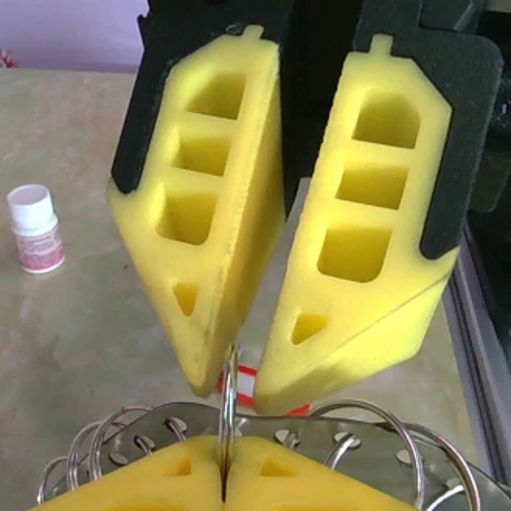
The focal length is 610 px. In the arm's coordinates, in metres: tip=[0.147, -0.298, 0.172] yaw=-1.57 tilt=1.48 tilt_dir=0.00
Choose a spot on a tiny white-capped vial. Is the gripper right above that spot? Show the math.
Tiny white-capped vial: pixel (36, 227)
Where the gripper would land: below the picture
Offset right in the picture ~ -0.118 m
Offset up in the picture ~ 0.248 m
Picture right, in the arm's axes = (cos(yaw), sin(yaw)) = (cos(-1.57), sin(-1.57)) = (0.001, -1.000)
Picture up, in the arm's axes = (-sin(yaw), cos(yaw)) = (1.000, 0.001)
Move = offset right * picture right + offset up * picture up = -0.118 * (0.001, -1.000) + 0.248 * (1.000, 0.001) = (0.248, 0.118) m
Target = tip + move = (0.147, -0.298) + (0.248, 0.118) = (0.395, -0.180) m
Length of the move = sqrt(0.248**2 + 0.118**2) = 0.275 m
Lined up (within 0.02 m)? 0.275 >= 0.02, so no
